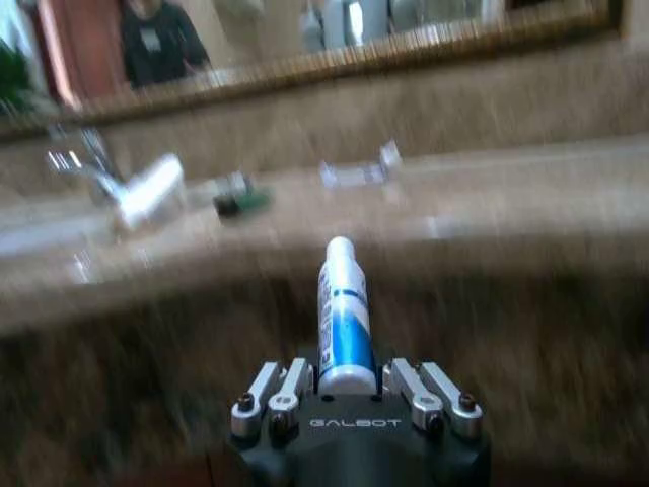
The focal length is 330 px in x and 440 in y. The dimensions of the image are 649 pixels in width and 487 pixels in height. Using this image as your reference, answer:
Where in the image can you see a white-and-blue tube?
(343, 312)

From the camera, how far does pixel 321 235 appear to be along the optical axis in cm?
33.8
